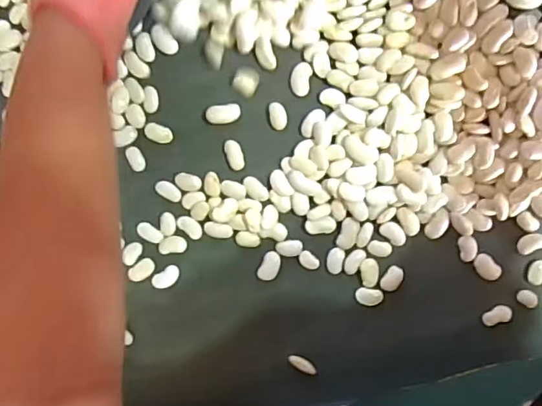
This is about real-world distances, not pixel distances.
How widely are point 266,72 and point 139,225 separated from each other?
0.15 metres

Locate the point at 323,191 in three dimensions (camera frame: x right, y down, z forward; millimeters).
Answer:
(38, -9, 367)

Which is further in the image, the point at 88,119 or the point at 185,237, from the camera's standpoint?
the point at 185,237

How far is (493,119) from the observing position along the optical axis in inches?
13.87

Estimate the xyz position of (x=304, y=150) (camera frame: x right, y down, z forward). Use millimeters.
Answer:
(25, -38, 364)

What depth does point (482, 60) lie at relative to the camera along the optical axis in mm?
345

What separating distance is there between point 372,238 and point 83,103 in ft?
0.72

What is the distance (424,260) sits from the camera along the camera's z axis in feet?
1.23

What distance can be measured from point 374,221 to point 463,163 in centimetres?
7.5

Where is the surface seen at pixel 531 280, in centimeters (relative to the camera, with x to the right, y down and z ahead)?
(19.5, 5.8, 37.4)

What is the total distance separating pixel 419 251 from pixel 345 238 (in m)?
0.06

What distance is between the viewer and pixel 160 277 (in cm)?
38.6

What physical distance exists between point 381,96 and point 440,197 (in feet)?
0.28

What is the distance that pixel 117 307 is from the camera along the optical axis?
0.899 feet

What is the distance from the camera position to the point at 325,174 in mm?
363

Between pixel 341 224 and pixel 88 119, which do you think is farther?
pixel 341 224

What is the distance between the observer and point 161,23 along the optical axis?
0.36 metres

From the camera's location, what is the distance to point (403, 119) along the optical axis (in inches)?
13.80

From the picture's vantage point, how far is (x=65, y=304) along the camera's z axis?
0.797 feet

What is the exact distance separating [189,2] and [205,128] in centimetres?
8.7
